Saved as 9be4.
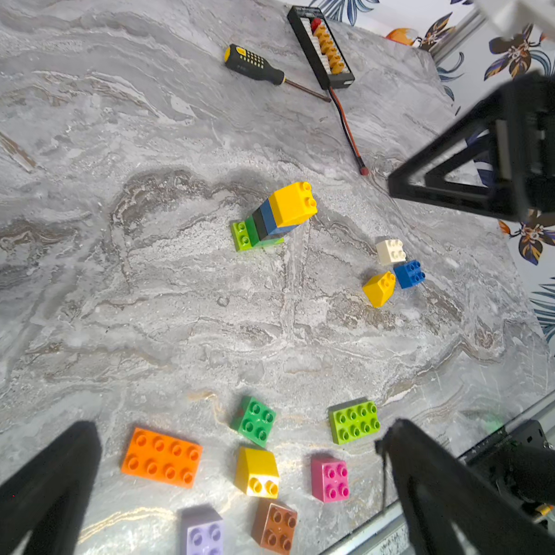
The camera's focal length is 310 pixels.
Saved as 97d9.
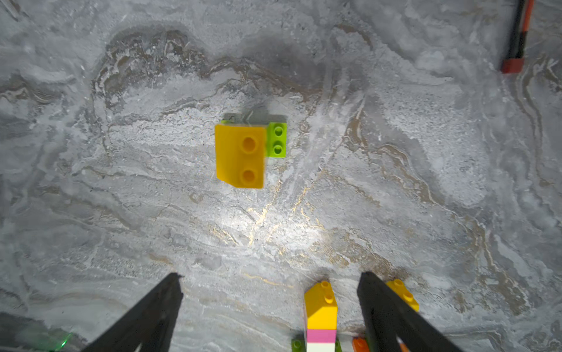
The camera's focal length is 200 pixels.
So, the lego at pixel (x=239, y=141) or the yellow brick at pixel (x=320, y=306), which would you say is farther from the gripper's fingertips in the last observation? The yellow brick.
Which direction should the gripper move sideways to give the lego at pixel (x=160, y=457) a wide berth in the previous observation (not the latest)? Right.
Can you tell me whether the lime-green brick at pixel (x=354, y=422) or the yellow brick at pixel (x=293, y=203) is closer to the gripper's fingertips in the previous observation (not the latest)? The yellow brick.
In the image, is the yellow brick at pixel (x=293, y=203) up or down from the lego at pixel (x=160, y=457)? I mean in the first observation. Up.
